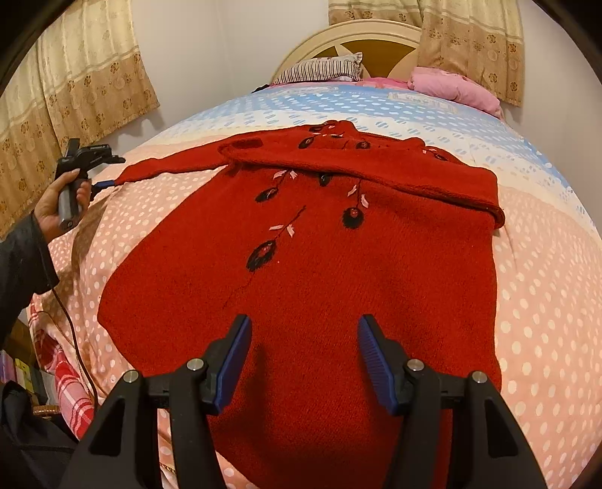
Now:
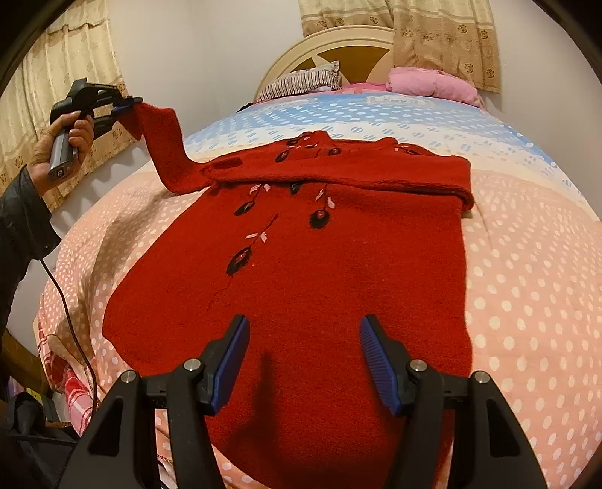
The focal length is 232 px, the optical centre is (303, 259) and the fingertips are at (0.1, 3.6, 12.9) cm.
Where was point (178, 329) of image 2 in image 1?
[186, 327]
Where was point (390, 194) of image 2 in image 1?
[425, 201]
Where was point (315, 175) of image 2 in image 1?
[347, 169]
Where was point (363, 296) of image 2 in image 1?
[393, 310]
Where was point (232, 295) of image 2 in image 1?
[253, 294]
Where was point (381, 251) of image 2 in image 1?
[414, 262]
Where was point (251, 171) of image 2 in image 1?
[274, 155]
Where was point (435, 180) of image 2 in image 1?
[468, 192]
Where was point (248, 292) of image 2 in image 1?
[272, 292]
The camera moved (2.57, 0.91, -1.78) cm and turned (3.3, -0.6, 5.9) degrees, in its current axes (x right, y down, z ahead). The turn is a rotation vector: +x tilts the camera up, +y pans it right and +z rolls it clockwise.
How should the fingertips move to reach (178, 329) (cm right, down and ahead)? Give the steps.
Same point in image 1: (186, 327)
Lens distortion: large, but it has little effect on this depth
With the camera's turn undone = (186, 327) rotated by (-3.3, 0.6, -5.9) degrees = (195, 353)
Shift in y = 353 - 329 = 24 px
Pixels from centre = 353 - 259 = 94 px
Depth = (focal length · move down - pixels from centre · move ahead) / shift = (232 · 0.91 - 94 · (-1.78)) / 24 = (211.12 - (-167.32)) / 24 = 378.44 / 24 = 15.8 cm
Right of the camera ≈ -9.8 cm
Down from the camera ≈ 5.5 cm
Offset = (right, down, depth) - fingertips = (-9.8, 5.5, 15.8) - (0.1, 3.6, 12.9) = (-9.9, 1.9, 2.9) cm
Would the fingertips close on that exact spot? no
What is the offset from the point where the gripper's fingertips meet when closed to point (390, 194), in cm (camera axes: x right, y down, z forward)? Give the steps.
Same point in image 1: (425, 201)
Lens distortion: too large to triangulate
Depth ≈ 21.2 cm
Right of the camera ≈ 8.6 cm
Down from the camera ≈ -6.4 cm
Offset = (right, down, depth) - fingertips = (8.6, -6.4, 21.2) - (0.1, 3.6, 12.9) = (8.5, -10.0, 8.3) cm
Would the fingertips close on that exact spot? no
